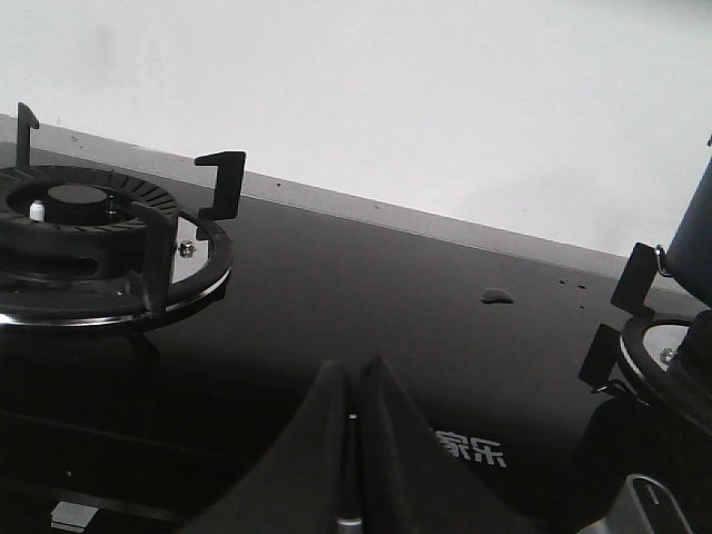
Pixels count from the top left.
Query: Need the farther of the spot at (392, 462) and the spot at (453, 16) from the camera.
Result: the spot at (453, 16)
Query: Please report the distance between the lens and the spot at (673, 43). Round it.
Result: approximately 20 inches
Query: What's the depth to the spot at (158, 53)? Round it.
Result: approximately 20 inches
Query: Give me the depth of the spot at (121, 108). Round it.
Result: approximately 21 inches
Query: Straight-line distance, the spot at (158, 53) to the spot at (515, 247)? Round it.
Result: approximately 15 inches
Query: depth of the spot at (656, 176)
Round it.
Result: approximately 22 inches
